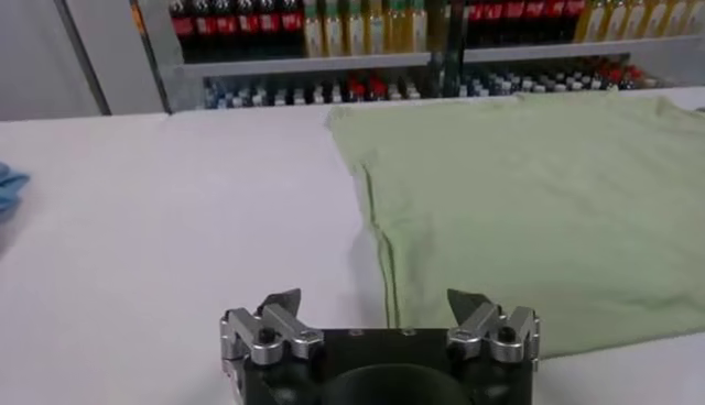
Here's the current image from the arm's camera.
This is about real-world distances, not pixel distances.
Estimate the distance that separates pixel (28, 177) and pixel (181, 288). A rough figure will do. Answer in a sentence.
Pixel (28, 177) and pixel (181, 288) sit about 28 centimetres from each other.
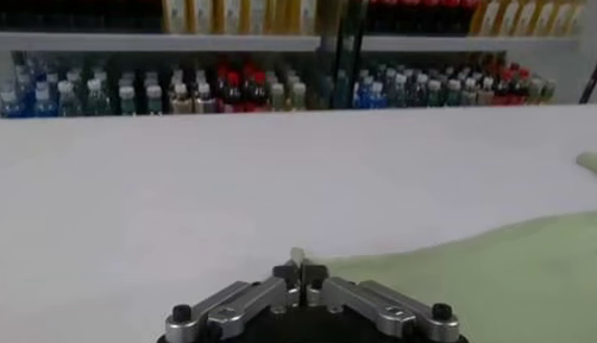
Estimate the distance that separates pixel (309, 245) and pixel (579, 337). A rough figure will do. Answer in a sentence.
Pixel (309, 245) and pixel (579, 337) sit about 17 centimetres from each other.
